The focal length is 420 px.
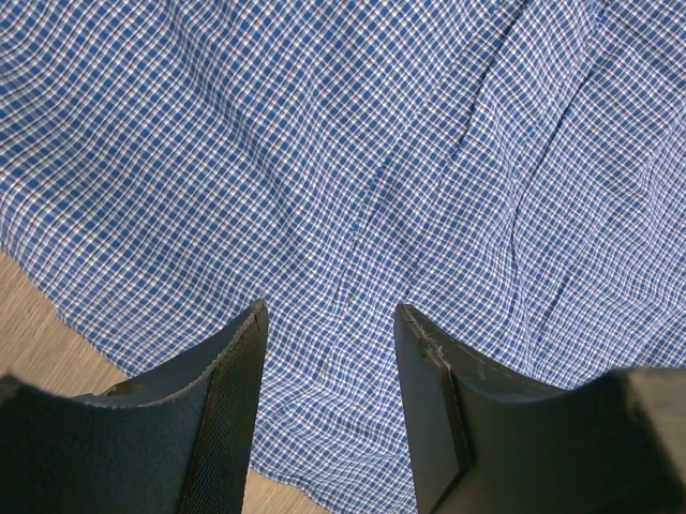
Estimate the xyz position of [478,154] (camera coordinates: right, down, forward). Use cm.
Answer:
(8.7, -6.8, 27.1)

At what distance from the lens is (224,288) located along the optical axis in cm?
25.4

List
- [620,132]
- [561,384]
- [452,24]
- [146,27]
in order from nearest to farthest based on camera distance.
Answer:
[146,27]
[452,24]
[620,132]
[561,384]

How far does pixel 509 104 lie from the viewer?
0.270 metres

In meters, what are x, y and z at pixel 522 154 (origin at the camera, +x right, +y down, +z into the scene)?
(0.119, -0.070, 0.280)

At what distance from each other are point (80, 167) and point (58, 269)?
0.058 metres

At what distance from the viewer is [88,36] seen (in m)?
0.213

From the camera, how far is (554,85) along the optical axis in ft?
0.899

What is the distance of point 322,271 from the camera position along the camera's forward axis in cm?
26.4

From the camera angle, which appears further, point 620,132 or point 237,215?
point 620,132

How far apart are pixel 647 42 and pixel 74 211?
0.374m

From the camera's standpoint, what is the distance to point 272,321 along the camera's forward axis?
10.39 inches

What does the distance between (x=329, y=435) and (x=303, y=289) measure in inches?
4.18

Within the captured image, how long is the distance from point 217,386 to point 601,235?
31.2 centimetres

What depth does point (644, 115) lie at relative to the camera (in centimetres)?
29.2

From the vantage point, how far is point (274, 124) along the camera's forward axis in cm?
24.1

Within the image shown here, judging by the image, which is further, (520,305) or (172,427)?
(520,305)

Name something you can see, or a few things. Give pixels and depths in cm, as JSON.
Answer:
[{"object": "flat checked cloth", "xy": [322, 139], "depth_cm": 24.9}]
